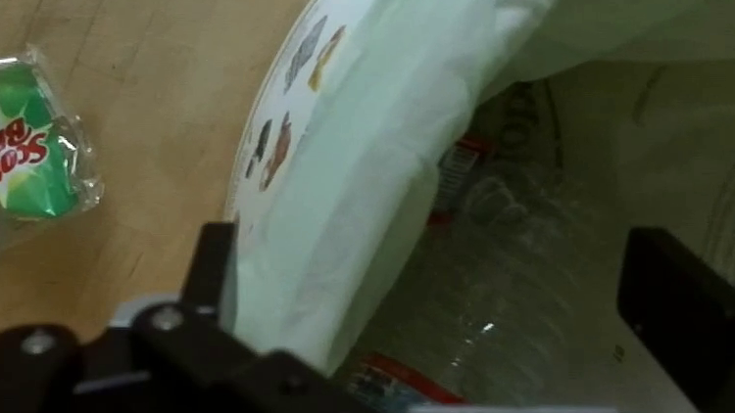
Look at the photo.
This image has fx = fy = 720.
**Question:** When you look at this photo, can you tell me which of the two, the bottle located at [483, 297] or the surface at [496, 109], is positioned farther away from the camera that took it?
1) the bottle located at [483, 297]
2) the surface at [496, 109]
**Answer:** 2) the surface at [496, 109]

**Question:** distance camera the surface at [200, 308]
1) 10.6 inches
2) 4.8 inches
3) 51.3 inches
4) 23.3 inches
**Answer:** 2) 4.8 inches

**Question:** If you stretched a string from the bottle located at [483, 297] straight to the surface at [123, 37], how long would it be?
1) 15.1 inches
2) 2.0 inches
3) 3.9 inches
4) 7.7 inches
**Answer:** 4) 7.7 inches

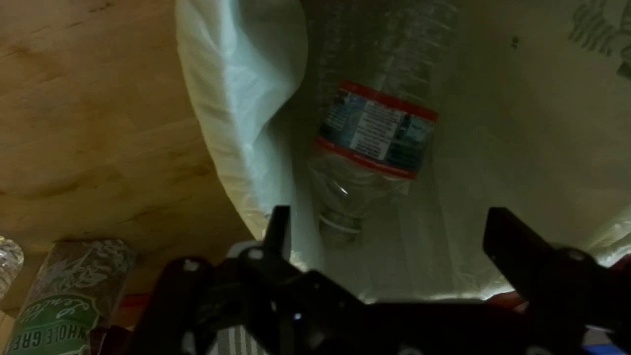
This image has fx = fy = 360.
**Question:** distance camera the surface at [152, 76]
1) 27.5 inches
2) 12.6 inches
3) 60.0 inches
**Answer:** 2) 12.6 inches

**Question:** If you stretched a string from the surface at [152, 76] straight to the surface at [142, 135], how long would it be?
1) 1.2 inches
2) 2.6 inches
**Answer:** 2) 2.6 inches

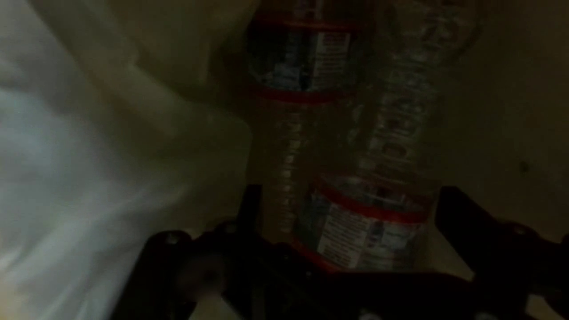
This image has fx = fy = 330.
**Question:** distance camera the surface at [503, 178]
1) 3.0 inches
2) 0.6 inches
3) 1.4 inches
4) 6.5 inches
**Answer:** 4) 6.5 inches

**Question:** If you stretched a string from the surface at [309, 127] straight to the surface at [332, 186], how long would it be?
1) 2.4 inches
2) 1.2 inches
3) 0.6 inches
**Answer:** 2) 1.2 inches

